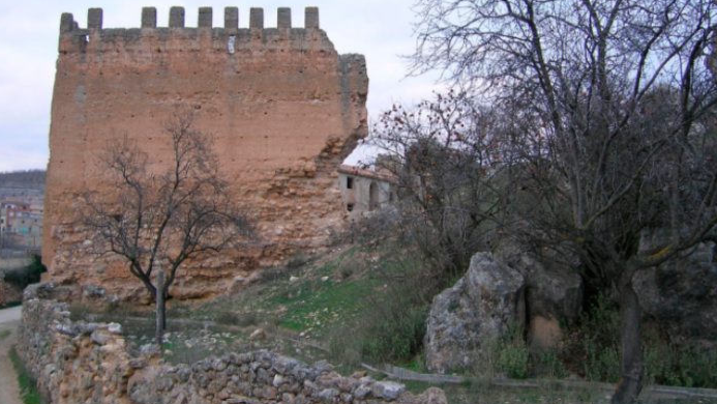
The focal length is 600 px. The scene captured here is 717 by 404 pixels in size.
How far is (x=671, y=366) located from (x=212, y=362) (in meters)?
4.70

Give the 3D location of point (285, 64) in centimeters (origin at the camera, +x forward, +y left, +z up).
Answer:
(1522, 187, 349)

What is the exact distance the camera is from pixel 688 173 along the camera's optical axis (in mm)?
5432

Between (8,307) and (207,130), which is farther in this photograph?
(8,307)

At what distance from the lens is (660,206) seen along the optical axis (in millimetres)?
6528

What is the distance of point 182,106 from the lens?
15.3m

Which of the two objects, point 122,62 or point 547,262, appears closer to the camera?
point 547,262

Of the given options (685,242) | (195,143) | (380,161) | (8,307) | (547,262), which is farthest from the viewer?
(8,307)

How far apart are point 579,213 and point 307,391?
9.14ft

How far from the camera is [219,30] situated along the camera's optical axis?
15.3 m

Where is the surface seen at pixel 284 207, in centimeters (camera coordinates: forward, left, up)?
(1548, 193, -15)

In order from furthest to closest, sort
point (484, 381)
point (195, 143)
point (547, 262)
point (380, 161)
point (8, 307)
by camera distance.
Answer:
point (8, 307) → point (195, 143) → point (380, 161) → point (547, 262) → point (484, 381)

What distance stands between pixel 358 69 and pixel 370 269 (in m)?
5.70

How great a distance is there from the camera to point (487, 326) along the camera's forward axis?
6.93 m

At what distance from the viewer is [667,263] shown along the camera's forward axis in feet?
21.9

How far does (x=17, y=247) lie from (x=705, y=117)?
6319 cm

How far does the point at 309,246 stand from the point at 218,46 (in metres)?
5.63

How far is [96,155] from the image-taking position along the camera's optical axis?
1559 centimetres

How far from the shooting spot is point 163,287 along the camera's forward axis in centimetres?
1148

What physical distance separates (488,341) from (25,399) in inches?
262

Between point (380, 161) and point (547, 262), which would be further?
point (380, 161)

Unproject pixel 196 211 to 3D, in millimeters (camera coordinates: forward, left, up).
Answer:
(12029, 3260, -198)

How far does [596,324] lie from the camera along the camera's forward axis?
692 cm
